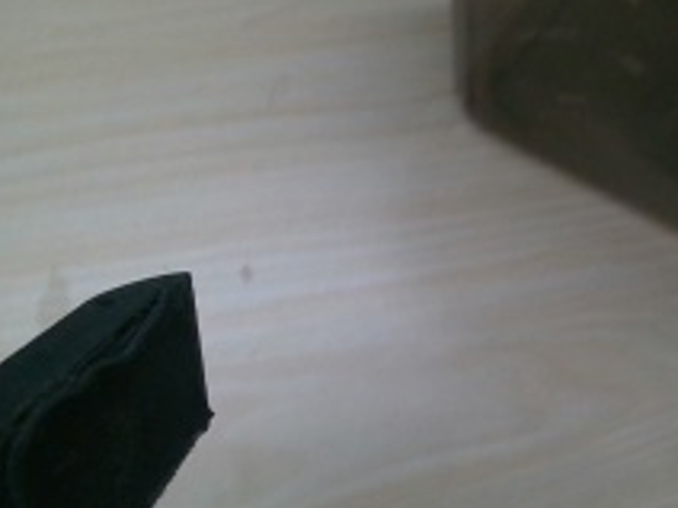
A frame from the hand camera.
Camera distance of the spot at (283, 215), in millimeters? Roughly is fine.
~252 millimetres

Along the viewing direction, how far away is the spot at (497, 356), in millimeters? Roughly is fine.
~220 millimetres

Of the spot at (583, 138) and the spot at (158, 81), which has the smaller depth?
the spot at (583, 138)

Is the spot at (538, 158) more distant from the camera than 130 millimetres? (yes/no)
yes

What distance separates the spot at (129, 241) from the camera, in millimeters? Roughly is fine.
~252 millimetres

What distance separates the spot at (171, 177) from the camera, in millimeters? Roughly is fine.
~263 millimetres

The spot at (129, 241) is how far from the spot at (171, 177), in millimeters? Roughly is fine.
~28 millimetres

